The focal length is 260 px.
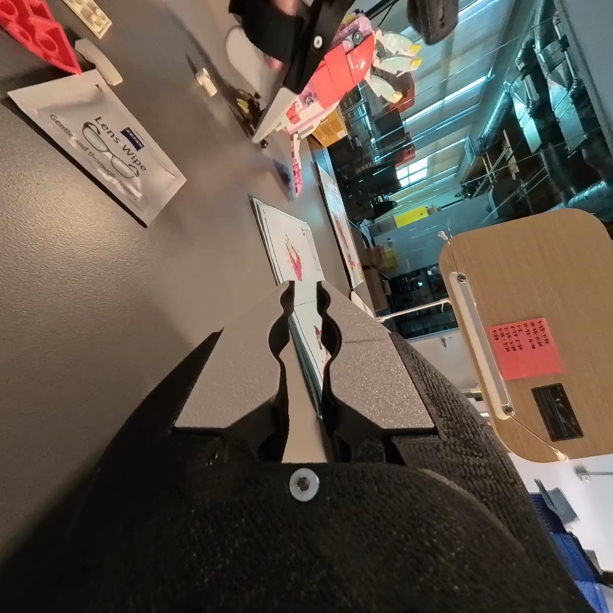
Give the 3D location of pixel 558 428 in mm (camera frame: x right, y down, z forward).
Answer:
(338, 164, 346)

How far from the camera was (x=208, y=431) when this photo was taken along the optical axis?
64 millimetres

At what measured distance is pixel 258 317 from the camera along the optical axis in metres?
0.105

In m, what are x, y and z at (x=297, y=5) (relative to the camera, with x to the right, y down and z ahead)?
(-0.006, -0.197, 0.168)

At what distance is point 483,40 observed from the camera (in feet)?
11.756

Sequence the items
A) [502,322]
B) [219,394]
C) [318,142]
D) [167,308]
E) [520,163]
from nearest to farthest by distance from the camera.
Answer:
[219,394] < [167,308] < [502,322] < [318,142] < [520,163]

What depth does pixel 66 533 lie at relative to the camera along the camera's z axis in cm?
7.1

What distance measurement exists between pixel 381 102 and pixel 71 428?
13.454 ft

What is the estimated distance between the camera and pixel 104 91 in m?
0.120

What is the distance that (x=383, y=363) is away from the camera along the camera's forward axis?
82mm

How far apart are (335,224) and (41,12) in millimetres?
397

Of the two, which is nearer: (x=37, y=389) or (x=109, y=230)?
(x=37, y=389)

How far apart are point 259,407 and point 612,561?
6413mm

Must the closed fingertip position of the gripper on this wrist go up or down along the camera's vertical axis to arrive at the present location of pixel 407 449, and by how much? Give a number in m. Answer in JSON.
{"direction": "down", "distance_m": 0.047}

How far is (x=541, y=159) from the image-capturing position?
3726 millimetres

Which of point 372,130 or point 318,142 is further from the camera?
point 372,130

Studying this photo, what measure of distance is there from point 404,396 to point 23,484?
10.5 centimetres

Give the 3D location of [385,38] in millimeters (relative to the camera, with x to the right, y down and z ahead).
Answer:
(65, -220, 212)

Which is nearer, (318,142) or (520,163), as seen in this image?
(318,142)

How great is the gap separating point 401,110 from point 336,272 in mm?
4431

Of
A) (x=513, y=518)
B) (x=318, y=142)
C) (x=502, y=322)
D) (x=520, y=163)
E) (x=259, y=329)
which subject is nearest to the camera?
(x=513, y=518)

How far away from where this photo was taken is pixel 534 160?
151.83 inches

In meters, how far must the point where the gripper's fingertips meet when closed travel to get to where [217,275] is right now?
0.055

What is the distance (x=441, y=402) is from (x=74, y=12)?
0.221m

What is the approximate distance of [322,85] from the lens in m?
0.225

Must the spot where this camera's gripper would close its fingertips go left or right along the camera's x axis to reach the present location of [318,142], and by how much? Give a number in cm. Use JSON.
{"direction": "right", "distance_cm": 2.7}

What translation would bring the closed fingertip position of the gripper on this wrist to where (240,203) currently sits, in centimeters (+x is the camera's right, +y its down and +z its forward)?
(-5.2, -6.9, 5.2)
